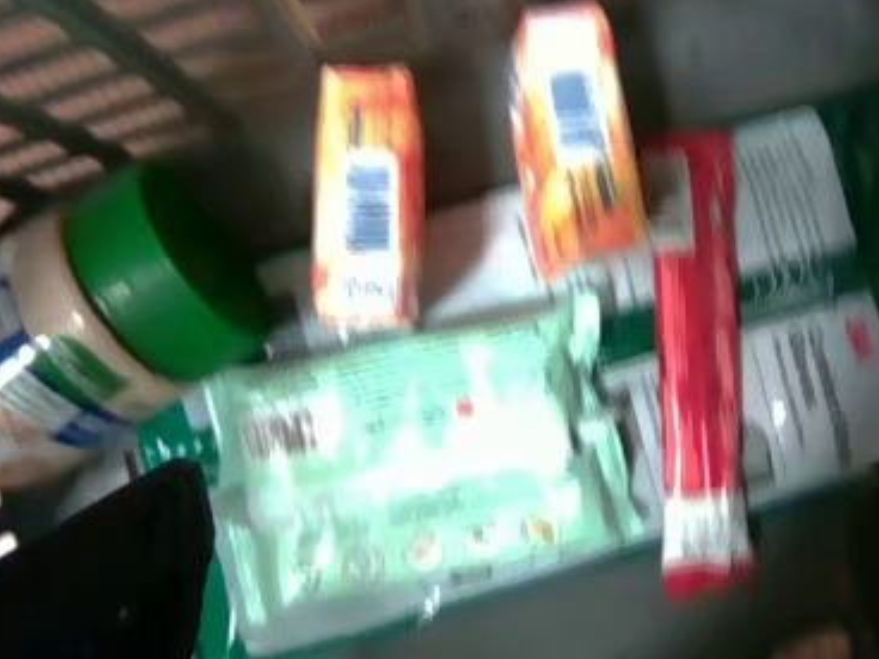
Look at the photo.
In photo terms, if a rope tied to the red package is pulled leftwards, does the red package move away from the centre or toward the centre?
Toward the centre
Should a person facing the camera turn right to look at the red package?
No
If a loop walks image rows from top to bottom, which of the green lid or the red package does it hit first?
The red package
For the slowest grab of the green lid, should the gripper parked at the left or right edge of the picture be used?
Right
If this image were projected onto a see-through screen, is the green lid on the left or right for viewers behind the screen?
Right
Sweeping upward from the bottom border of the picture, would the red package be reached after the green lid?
Yes
